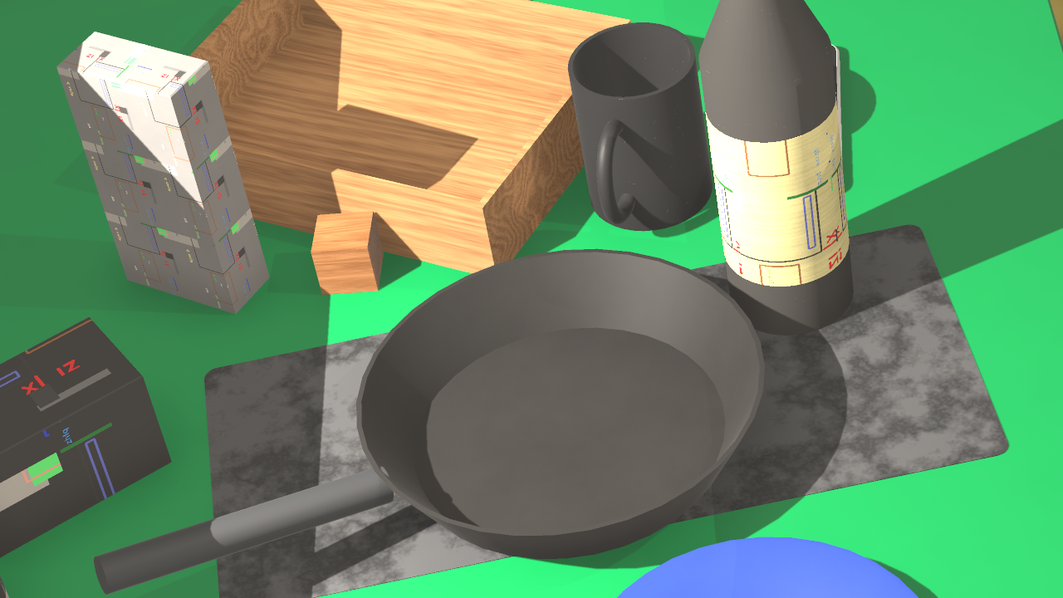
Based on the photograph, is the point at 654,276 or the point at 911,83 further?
the point at 911,83

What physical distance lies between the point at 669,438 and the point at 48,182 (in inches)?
20.88

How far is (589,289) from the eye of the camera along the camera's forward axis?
161.9cm

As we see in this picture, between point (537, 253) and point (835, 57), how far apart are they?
26.1 cm

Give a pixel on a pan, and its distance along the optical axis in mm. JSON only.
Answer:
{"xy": [526, 414], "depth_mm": 1575}

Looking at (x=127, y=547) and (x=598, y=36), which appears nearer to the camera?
(x=127, y=547)

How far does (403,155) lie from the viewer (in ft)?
5.856

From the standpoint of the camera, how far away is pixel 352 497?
4.881ft

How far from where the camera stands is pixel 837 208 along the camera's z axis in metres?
1.555

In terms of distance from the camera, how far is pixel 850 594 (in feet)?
4.668

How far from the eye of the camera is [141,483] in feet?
5.205

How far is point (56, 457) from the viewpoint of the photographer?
5.059ft

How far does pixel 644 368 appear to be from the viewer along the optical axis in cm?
159.0

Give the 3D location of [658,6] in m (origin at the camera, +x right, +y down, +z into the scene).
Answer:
(0.090, -0.209, 1.876)

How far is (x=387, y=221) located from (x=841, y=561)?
0.415 m

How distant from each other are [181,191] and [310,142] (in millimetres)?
195

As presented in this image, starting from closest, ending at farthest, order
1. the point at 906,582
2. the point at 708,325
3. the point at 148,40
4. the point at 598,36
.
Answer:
the point at 906,582
the point at 708,325
the point at 598,36
the point at 148,40

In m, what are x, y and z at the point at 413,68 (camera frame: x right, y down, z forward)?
(-0.083, -0.163, 1.859)

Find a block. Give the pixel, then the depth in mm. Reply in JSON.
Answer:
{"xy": [347, 252], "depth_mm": 1668}
